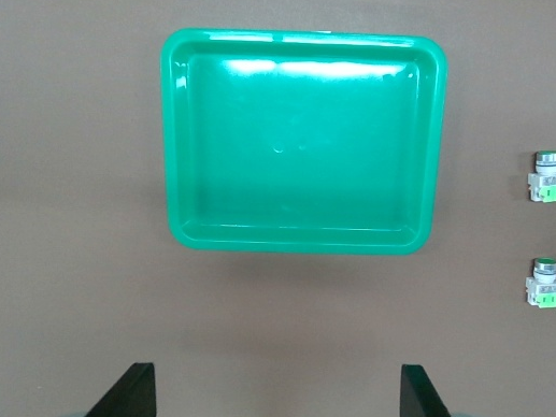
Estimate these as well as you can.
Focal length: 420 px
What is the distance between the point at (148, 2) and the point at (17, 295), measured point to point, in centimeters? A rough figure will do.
approximately 44 cm
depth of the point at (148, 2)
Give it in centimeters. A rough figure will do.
approximately 50 cm
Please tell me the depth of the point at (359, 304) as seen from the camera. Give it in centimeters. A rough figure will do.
approximately 58 cm
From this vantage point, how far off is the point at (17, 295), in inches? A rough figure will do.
approximately 24 in
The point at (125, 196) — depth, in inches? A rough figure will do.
approximately 22 in
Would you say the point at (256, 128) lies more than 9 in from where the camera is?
yes
